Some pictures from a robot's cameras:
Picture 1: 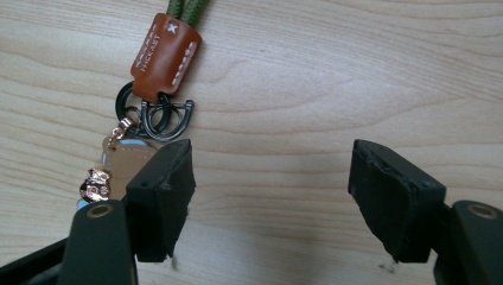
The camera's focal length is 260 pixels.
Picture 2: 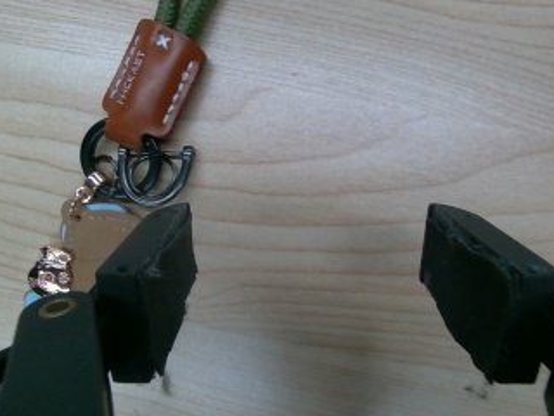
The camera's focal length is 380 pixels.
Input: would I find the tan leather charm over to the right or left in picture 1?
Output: left
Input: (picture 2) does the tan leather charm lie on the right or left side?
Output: left
